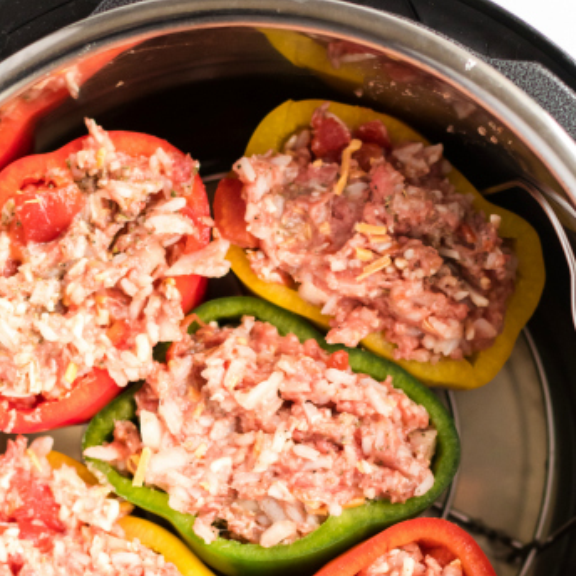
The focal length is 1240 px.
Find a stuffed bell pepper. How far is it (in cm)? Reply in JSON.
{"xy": [272, 441], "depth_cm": 33.6}
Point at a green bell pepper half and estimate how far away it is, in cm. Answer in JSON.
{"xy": [330, 528], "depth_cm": 34.3}
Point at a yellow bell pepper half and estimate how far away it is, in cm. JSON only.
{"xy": [375, 342], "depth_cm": 35.0}
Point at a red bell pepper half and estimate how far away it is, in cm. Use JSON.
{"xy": [344, 571], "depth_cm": 33.9}
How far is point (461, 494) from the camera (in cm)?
39.2
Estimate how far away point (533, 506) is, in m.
0.386
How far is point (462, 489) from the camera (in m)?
0.392
